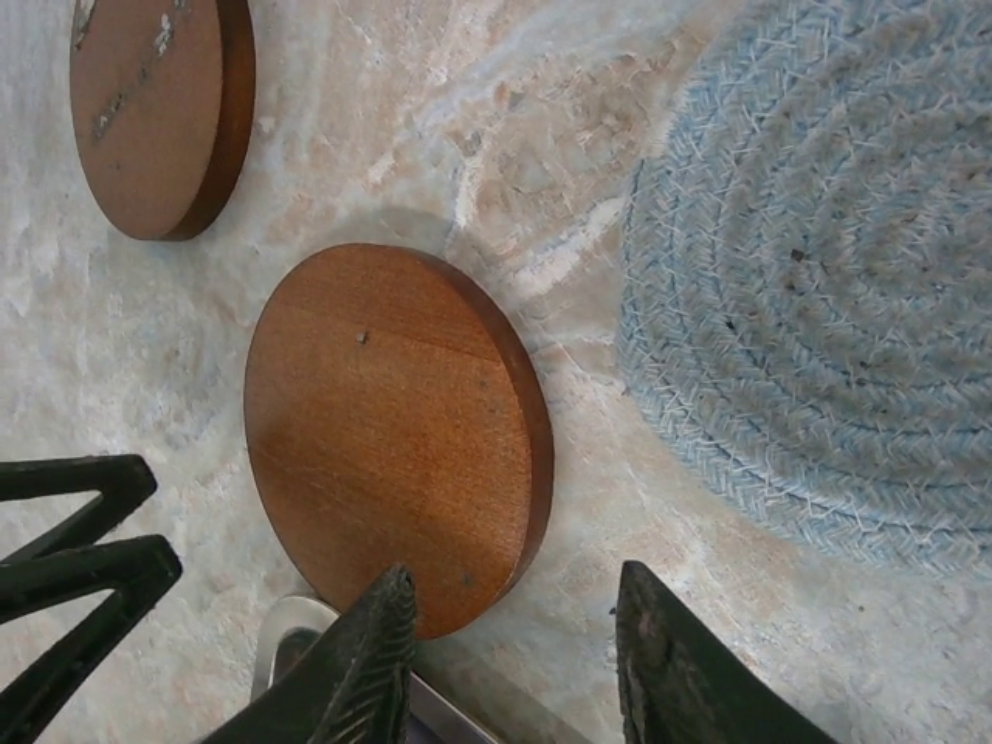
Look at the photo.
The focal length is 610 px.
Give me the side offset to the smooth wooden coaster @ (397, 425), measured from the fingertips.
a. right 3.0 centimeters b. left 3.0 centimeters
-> b. left 3.0 centimeters
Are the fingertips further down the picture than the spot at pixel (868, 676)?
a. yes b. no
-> b. no
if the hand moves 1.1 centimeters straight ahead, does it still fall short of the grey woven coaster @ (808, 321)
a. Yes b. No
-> a. Yes
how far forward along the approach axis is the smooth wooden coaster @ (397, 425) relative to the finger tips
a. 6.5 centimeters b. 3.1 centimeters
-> a. 6.5 centimeters
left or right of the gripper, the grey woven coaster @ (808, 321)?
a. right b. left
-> a. right
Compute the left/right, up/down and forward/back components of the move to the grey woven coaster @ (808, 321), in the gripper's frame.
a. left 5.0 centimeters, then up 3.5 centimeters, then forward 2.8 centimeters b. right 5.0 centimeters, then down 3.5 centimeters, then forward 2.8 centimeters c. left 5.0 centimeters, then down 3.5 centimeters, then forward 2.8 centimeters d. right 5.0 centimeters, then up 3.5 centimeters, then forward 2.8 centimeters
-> d. right 5.0 centimeters, then up 3.5 centimeters, then forward 2.8 centimeters
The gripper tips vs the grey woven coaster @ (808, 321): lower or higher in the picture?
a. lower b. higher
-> a. lower
